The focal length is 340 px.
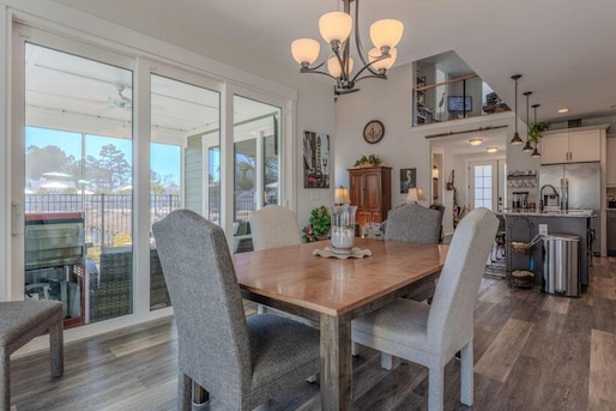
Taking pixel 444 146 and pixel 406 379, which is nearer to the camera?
pixel 406 379

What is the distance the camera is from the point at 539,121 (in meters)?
6.69

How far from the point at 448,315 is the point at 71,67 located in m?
3.08

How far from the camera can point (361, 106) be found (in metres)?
8.38

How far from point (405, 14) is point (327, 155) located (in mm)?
2115

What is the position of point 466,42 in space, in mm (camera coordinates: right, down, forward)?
(1543, -1583, 3387)

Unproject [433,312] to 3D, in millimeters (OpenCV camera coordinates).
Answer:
(548, 471, 1482)

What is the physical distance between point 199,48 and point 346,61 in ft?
5.52

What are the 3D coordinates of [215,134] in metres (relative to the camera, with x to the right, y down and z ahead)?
(-0.97, -0.73, 3.51)

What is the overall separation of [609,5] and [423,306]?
9.40ft

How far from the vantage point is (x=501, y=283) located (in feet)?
14.2

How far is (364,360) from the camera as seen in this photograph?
7.44ft

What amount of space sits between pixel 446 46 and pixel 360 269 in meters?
2.83

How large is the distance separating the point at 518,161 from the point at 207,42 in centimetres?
624

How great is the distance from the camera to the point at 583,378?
2049 mm

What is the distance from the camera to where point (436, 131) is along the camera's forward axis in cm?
733

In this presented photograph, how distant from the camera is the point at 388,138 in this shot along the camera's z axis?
796 cm

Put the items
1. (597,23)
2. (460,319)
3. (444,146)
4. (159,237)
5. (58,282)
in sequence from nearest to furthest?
(159,237), (460,319), (58,282), (597,23), (444,146)

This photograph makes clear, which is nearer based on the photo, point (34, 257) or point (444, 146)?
point (34, 257)

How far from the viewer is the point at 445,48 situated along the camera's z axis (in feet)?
11.6

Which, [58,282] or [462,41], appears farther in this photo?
[462,41]

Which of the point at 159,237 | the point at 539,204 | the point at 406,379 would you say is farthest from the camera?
the point at 539,204

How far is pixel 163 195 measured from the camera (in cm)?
306
